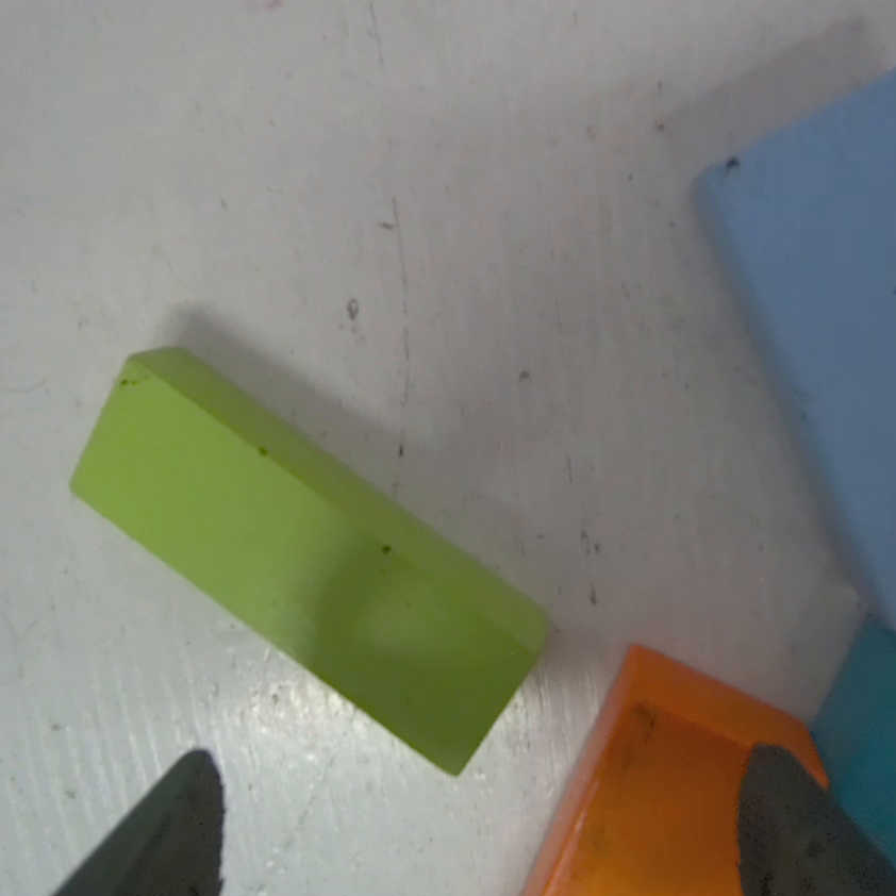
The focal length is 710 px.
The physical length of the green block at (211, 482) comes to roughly 7.3cm.
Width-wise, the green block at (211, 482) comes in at 2.7cm.
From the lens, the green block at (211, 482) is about 10.8cm away.
